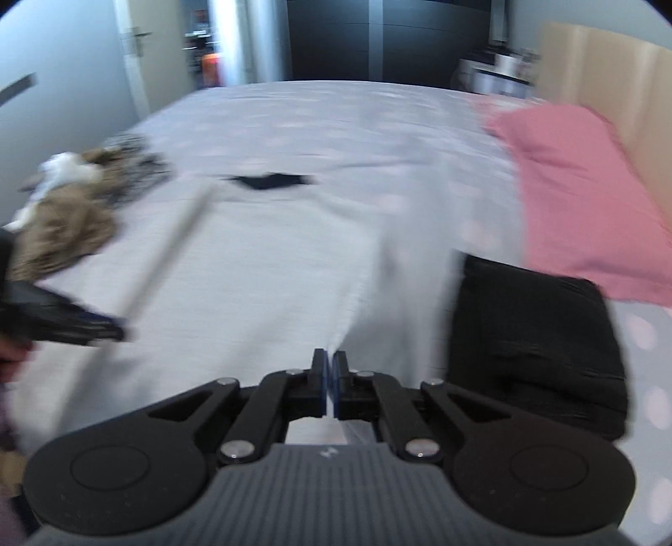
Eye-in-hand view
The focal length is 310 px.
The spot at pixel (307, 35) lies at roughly 76.2 in from the camera.
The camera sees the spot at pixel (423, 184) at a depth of 24.7 in.
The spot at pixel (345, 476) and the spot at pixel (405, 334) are 13.7 in apart.
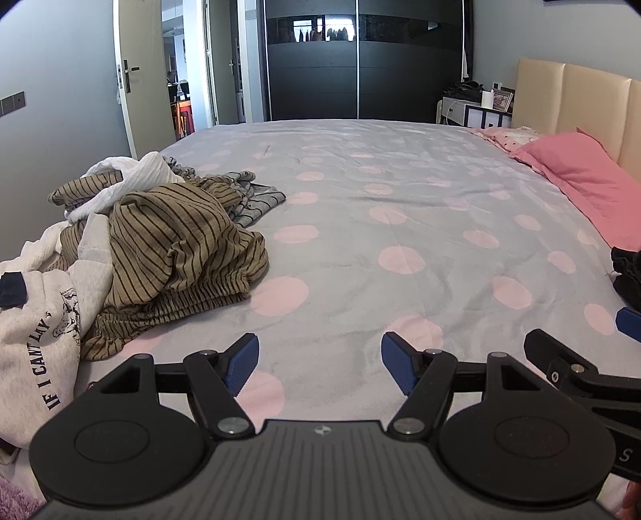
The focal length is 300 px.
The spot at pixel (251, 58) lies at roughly 78.1 in from the camera.
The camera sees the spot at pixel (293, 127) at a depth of 52.2 in.
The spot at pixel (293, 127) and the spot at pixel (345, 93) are 48.1 in apart.
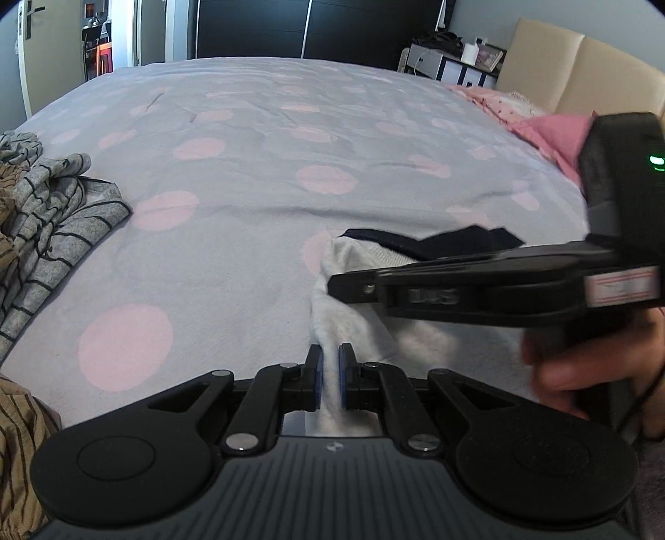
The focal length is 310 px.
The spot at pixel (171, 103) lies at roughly 19.9 in from the camera.
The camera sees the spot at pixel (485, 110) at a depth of 35.8 in.
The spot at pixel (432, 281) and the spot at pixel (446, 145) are 19.7 in apart.
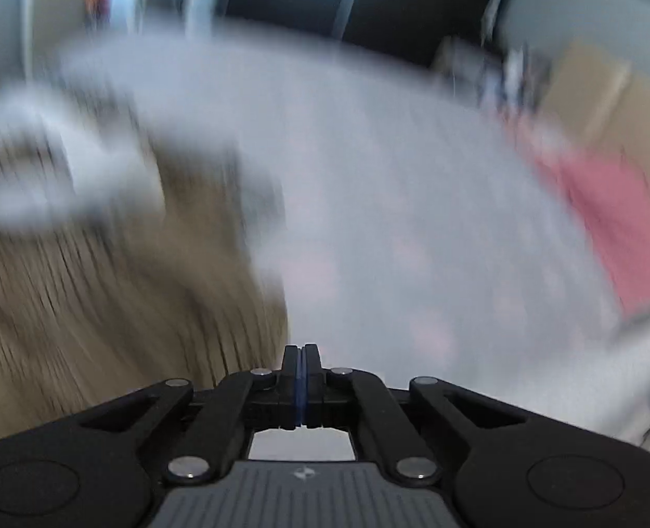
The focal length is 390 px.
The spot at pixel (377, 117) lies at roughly 38.9 in from the camera.
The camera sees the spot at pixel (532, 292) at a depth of 25.7 in.
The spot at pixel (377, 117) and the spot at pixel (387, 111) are 3.0 in apart.
